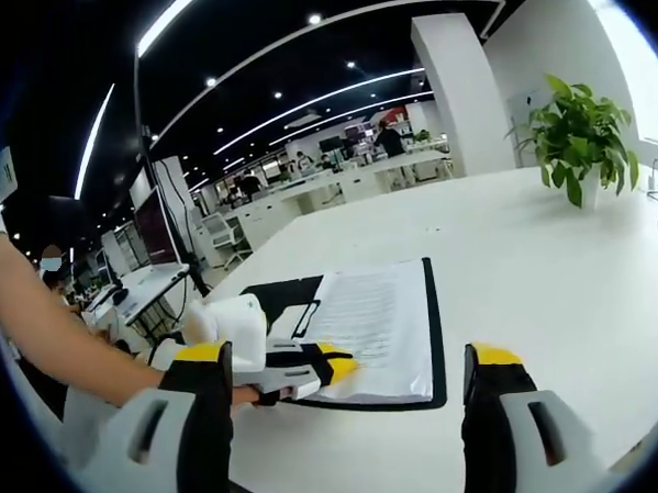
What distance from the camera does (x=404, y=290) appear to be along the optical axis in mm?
363

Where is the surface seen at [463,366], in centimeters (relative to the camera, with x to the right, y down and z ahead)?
(14.9, 13.6, 20.5)

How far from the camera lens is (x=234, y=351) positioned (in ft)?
0.533

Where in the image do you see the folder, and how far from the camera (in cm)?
(435,342), 25.3 cm

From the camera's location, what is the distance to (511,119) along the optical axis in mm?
2209

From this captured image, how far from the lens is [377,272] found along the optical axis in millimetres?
444

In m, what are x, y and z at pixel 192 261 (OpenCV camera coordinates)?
(-0.450, 0.050, 0.672)

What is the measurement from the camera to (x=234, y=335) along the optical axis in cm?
16.3

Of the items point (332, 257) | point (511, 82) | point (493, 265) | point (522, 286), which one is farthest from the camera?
point (511, 82)

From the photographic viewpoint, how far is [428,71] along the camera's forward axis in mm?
2146

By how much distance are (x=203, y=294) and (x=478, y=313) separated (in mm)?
840

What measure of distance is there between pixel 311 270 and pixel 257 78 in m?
3.996

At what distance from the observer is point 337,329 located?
33.2 centimetres

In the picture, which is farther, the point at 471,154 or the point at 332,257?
the point at 471,154

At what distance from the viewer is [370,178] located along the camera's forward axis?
7.733ft

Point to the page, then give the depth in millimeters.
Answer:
(372, 320), 325 millimeters

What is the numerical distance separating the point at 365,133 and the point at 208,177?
4041mm

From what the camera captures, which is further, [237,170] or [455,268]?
[237,170]

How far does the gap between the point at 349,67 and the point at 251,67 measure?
1.919 metres
